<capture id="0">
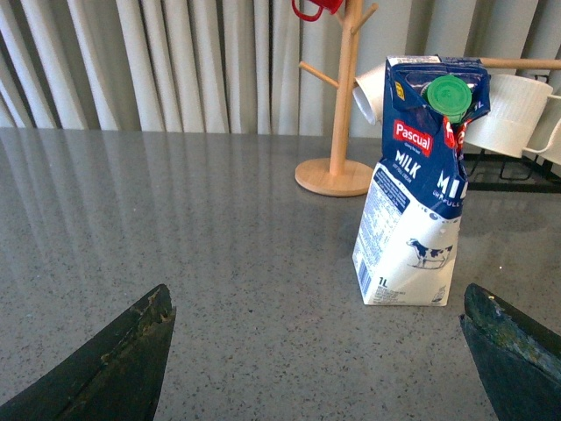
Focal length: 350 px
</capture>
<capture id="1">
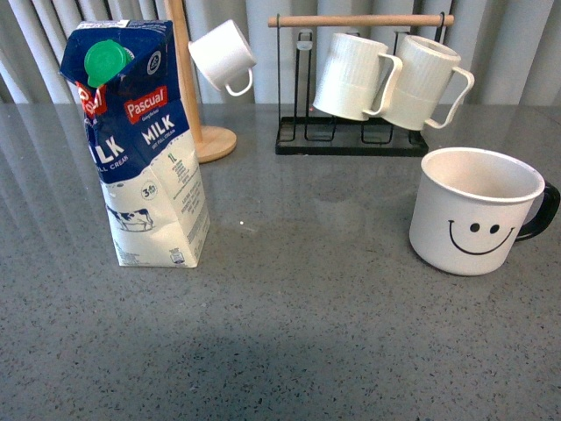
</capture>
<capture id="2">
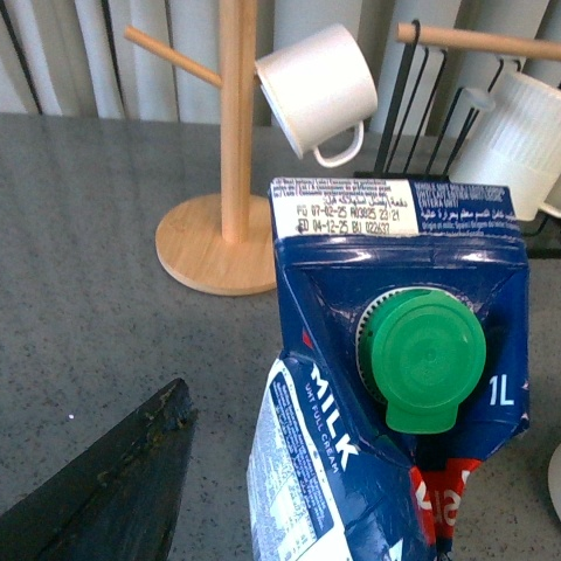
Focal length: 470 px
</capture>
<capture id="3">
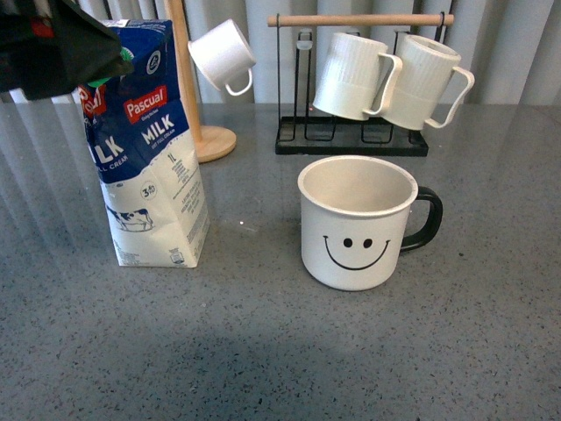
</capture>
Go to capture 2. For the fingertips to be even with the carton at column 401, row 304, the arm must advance 0.5in.
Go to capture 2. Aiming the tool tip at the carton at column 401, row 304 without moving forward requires 0.2in to the right and 0.5in up.
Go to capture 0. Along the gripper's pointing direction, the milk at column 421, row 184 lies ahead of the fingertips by 5.9in.
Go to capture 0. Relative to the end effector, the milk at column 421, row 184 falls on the right.
